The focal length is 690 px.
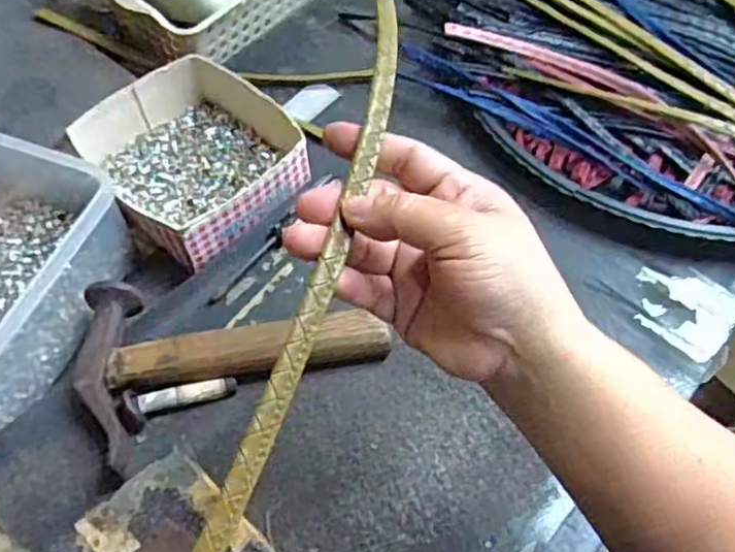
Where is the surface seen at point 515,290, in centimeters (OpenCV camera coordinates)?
(5.7, 0.6, 25.6)

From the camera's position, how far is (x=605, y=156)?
0.563 metres

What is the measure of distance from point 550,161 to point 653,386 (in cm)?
32.5

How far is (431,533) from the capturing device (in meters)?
0.409

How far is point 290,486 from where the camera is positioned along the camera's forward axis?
42.8 centimetres

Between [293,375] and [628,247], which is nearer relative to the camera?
[293,375]

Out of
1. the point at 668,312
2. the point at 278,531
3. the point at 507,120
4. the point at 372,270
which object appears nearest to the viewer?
the point at 372,270

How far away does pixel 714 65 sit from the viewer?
572 millimetres

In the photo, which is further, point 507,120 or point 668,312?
point 507,120

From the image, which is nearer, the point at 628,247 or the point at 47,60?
the point at 628,247

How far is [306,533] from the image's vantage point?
41.3 centimetres

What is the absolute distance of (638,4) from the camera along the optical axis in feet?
2.038

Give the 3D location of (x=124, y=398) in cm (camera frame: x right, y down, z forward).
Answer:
(-15.1, 7.7, 44.5)

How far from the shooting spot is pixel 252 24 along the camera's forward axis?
661mm

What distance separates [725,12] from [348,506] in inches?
21.55

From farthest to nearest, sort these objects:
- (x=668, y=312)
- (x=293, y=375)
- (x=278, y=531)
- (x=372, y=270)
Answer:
1. (x=668, y=312)
2. (x=278, y=531)
3. (x=372, y=270)
4. (x=293, y=375)

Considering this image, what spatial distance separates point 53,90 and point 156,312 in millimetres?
246

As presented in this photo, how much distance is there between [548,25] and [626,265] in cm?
24.1

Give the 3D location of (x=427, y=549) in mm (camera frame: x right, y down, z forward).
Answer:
(36, 163, 405)

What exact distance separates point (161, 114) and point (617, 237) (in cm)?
38.5

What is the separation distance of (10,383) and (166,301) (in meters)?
0.111

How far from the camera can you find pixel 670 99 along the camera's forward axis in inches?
22.41

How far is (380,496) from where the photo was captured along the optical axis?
42.4 cm
